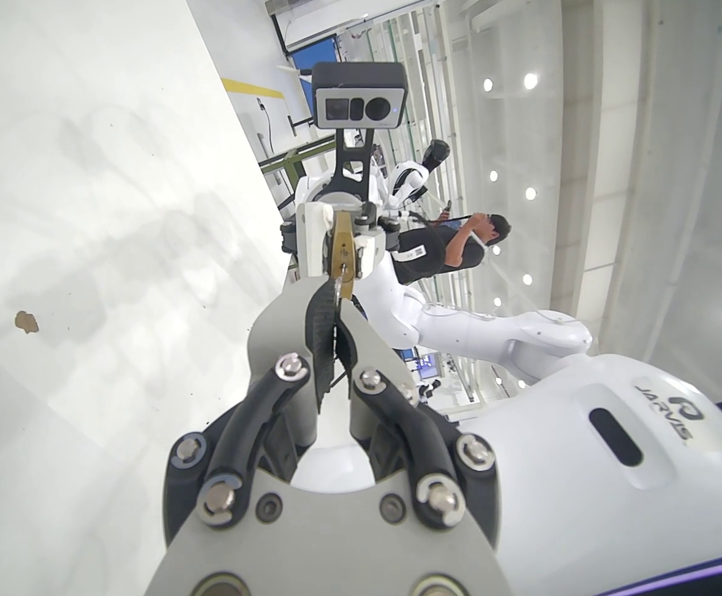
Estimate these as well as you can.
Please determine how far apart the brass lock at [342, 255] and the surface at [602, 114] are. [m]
3.78m

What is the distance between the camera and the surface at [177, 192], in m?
0.32m

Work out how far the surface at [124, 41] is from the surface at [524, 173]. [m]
4.96m

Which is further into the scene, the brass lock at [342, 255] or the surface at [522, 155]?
the surface at [522, 155]

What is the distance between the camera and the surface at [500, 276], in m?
5.44m

